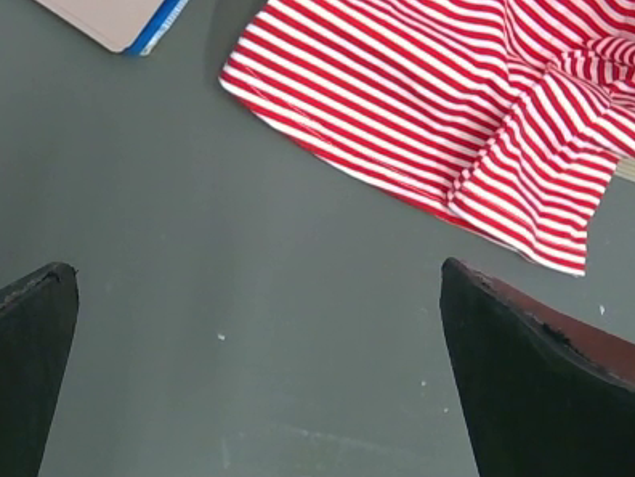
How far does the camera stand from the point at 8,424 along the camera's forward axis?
10.7cm

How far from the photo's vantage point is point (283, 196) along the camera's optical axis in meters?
0.385

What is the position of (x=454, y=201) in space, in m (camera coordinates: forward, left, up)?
(0.416, -0.088, 0.025)

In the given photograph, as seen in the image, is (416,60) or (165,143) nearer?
(165,143)

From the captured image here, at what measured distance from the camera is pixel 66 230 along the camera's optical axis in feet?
1.083

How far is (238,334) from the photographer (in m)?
0.357

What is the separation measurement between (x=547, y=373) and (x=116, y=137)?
0.304 meters

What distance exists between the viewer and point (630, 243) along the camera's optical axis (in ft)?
1.606

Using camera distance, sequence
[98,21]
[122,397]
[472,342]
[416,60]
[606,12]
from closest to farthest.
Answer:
1. [472,342]
2. [122,397]
3. [98,21]
4. [416,60]
5. [606,12]

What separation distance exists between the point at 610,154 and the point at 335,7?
22.5 centimetres

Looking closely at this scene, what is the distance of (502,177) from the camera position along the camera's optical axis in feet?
1.364

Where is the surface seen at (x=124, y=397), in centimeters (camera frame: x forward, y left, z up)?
(32.6, 10.2, -8.3)

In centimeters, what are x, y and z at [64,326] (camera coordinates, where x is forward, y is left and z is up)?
(13.8, 5.7, -2.0)

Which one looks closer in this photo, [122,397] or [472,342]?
[472,342]

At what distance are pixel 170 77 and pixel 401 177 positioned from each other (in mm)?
160

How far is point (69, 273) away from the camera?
144 mm

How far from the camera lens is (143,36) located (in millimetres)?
364

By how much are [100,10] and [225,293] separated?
18.2 cm

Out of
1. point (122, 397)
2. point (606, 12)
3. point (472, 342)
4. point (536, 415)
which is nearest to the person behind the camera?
point (536, 415)

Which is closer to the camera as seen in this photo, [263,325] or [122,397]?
[122,397]

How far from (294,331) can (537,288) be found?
0.181m

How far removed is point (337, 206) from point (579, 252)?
184 mm

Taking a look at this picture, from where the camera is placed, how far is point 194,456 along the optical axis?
335 millimetres
